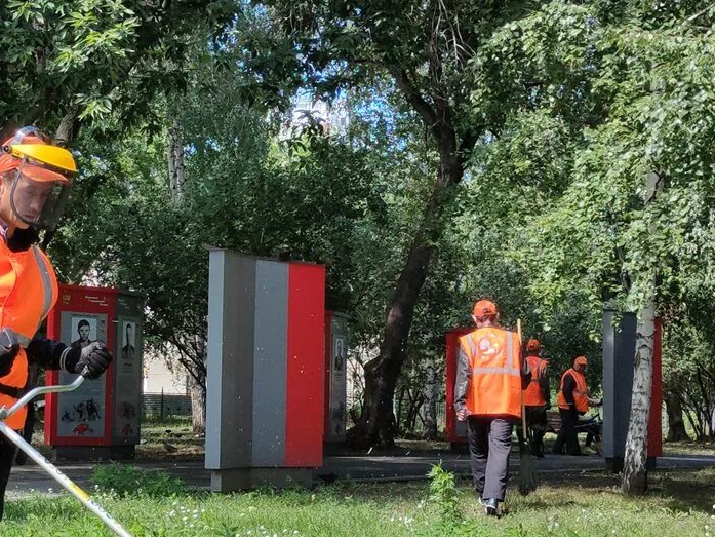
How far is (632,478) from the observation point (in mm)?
16421

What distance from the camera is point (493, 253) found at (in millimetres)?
29733

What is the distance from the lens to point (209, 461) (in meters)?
15.4

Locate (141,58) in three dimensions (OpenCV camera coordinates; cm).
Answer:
(-245, -239, 1637)

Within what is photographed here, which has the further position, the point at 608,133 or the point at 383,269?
the point at 383,269

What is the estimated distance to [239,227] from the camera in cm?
2726

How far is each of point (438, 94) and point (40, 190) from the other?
45.6ft

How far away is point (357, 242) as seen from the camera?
3028 cm

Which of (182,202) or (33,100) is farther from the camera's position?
(182,202)

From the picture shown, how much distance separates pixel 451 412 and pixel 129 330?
24.4ft

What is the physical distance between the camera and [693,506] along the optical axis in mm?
14873

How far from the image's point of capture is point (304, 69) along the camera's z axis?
17923mm

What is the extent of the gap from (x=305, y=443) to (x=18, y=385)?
11.1 m

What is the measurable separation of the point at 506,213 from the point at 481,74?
1.93 metres

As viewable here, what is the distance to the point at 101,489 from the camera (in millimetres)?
13057

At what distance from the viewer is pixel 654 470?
22371 millimetres

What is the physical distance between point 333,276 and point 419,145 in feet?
10.0

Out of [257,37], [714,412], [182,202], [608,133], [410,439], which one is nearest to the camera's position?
[608,133]

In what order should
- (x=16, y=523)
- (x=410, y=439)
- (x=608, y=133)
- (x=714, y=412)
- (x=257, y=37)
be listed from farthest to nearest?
(x=714, y=412)
(x=410, y=439)
(x=257, y=37)
(x=608, y=133)
(x=16, y=523)

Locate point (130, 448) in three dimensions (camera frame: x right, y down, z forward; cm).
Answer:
(-353, 280, 2241)

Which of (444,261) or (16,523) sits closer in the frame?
(16,523)

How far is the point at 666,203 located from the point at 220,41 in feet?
20.8

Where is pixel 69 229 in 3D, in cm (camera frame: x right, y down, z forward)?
(-545, -74, 2720)
